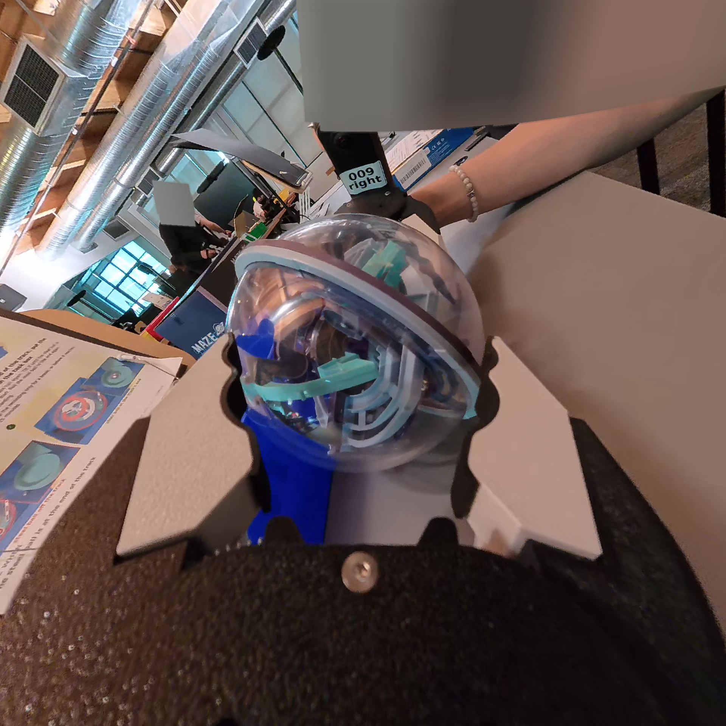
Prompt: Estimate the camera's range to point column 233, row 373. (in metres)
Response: Approximately 0.102 m

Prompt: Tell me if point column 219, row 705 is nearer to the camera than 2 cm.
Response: No

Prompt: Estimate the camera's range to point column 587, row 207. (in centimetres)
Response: Approximately 27.5 cm

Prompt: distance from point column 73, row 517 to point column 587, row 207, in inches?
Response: Approximately 14.9 in

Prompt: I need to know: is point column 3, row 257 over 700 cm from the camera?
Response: No

